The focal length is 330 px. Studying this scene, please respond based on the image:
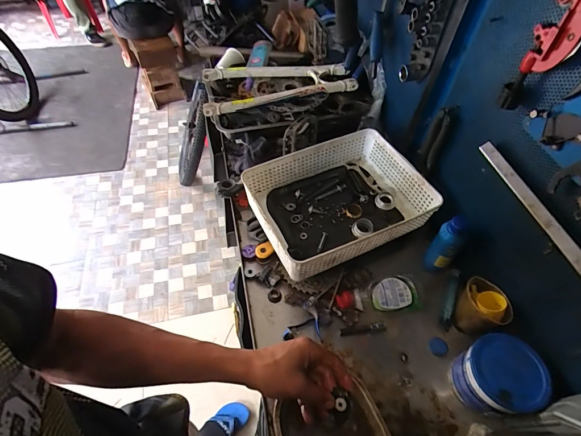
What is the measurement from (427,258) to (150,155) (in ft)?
6.132

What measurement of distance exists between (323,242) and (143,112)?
2.119m

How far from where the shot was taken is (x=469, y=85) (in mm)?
551

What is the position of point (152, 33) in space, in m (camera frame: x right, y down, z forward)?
(-0.853, -1.142, 2.024)

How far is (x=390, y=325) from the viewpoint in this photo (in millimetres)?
605

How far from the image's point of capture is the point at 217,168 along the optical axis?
1.061 meters

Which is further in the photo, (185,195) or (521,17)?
(185,195)

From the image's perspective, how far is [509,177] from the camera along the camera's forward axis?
1.549 ft

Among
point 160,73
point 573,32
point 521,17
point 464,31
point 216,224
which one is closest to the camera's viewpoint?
point 573,32

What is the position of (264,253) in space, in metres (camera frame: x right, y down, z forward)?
(-0.052, 0.072, 0.660)

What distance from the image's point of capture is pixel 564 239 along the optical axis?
41.1 cm

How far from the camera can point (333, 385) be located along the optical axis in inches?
17.70

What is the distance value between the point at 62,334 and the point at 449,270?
63.8 centimetres

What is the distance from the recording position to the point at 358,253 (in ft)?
2.020

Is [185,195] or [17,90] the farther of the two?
[17,90]

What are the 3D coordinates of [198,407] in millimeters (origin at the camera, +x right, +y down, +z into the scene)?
(-343, 704, 1215)

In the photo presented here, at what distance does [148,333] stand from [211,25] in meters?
1.216

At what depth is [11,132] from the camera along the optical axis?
201.1 cm

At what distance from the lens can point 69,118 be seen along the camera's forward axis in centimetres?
214.7

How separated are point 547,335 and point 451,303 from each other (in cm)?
15.2

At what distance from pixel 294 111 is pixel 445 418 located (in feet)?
2.203

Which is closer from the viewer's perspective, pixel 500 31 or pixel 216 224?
pixel 500 31

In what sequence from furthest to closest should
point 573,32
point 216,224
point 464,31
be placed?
1. point 216,224
2. point 464,31
3. point 573,32
